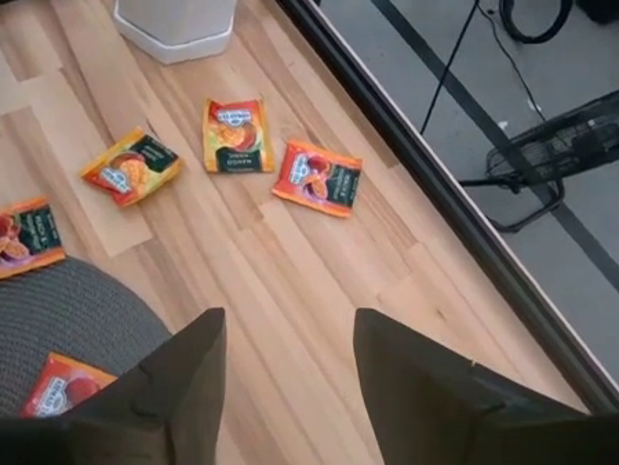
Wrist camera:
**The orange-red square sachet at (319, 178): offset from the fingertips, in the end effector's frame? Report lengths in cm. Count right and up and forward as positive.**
[5.3, -3.0, 32.8]

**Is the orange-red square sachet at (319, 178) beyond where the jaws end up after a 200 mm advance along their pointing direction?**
Yes.

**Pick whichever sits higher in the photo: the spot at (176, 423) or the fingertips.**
The fingertips.

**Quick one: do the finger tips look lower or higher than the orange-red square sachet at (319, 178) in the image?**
Lower.

